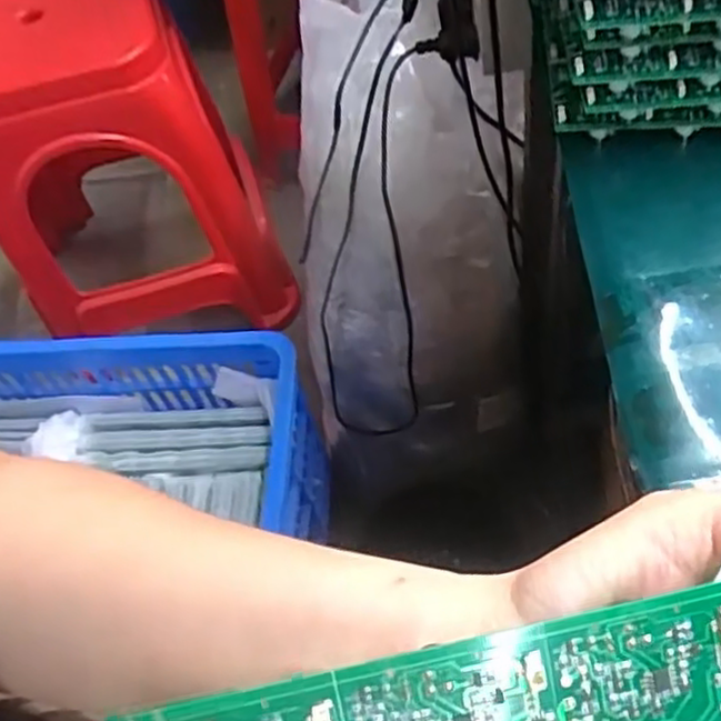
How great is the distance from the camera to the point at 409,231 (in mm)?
784

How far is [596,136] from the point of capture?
16.15 inches

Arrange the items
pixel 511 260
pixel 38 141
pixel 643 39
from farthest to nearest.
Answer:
pixel 38 141
pixel 511 260
pixel 643 39

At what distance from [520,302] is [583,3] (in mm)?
453

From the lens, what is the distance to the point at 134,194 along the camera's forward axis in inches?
62.73

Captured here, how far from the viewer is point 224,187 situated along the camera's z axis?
3.775 ft

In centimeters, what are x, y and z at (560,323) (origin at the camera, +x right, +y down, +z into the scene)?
(20.8, -3.5, 78.2)

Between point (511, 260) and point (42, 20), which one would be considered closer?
point (511, 260)

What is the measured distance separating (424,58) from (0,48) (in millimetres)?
609

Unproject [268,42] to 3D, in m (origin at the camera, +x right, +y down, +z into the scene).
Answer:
(-0.132, -0.498, 1.394)

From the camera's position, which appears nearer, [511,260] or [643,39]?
[643,39]

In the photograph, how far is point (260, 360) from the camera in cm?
92.0

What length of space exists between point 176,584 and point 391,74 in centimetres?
58.8

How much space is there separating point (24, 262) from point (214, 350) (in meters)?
0.369

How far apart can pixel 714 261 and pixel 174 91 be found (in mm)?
862

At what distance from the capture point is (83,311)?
1.184 meters

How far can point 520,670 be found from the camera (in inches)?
5.99

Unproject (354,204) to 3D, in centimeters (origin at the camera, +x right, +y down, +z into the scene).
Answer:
(0.2, -14.9, 82.1)

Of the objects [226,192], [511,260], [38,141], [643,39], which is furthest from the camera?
[226,192]

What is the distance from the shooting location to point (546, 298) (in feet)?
2.538

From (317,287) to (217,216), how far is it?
302 millimetres

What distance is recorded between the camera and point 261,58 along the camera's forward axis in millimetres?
1424
